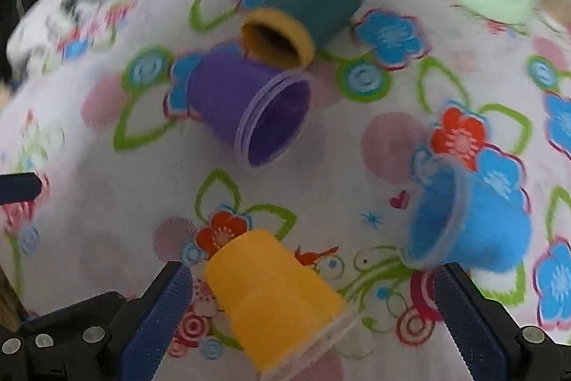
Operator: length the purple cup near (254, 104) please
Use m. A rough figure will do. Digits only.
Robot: 0.09
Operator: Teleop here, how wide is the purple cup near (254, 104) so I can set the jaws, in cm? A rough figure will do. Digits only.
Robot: 6
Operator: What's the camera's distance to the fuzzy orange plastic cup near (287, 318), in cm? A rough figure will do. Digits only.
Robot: 15
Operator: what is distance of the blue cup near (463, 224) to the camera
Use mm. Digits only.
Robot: 169
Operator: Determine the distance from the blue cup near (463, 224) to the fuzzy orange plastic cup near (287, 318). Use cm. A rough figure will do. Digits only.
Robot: 11
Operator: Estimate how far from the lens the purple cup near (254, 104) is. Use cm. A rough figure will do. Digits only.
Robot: 19
